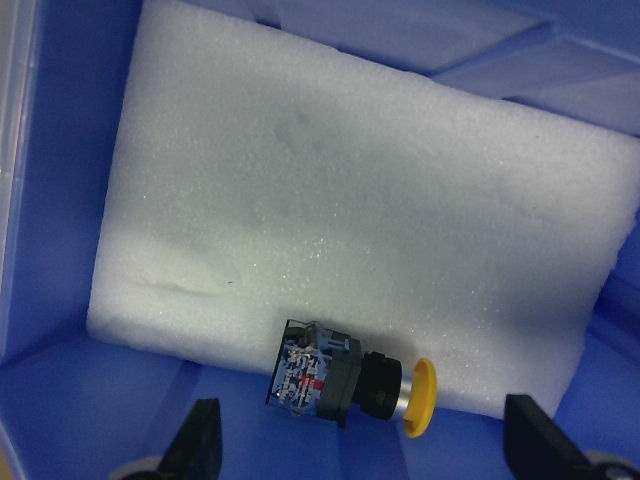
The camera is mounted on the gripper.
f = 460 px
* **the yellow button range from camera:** 21.6 cm.
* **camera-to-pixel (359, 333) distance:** 24.5 cm.
